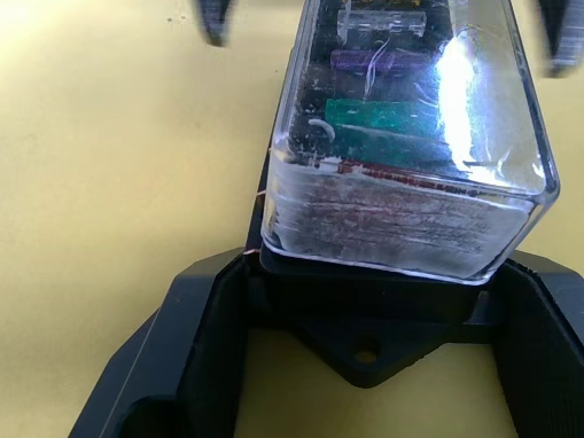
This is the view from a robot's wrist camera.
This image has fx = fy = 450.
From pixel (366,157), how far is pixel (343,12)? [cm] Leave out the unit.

4.2

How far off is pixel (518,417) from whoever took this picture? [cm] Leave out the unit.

8.0

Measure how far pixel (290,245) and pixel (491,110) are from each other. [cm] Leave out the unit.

4.2

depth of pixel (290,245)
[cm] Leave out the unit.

7.7

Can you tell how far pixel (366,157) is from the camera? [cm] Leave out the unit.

6.7

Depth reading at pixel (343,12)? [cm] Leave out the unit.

9.2

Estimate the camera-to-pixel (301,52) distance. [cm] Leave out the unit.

8.8

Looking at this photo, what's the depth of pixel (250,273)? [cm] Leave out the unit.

8.2

